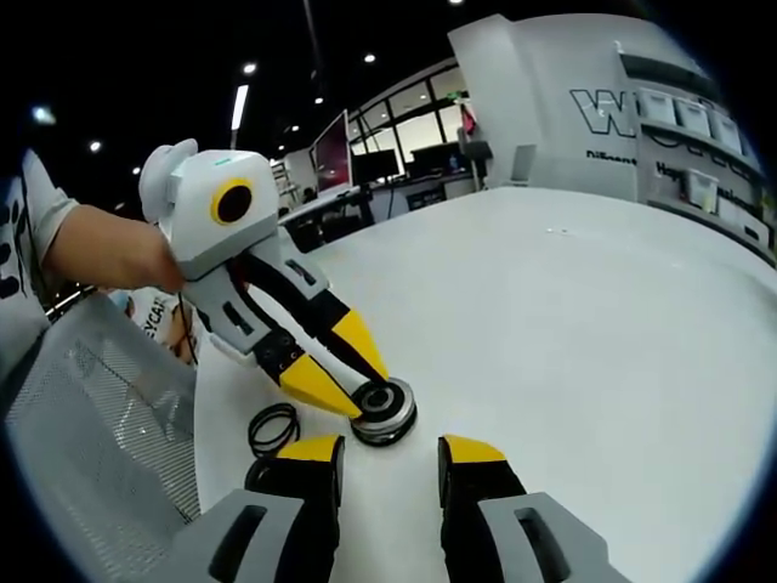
- Pulling the light strip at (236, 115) toward the side edge of the photo it's closest to: right or left?
Options: left | right
- left
- If the goal is to get the light strip nearer the photo's vertical midline, should I tap its right or left side?
Options: left | right
- left
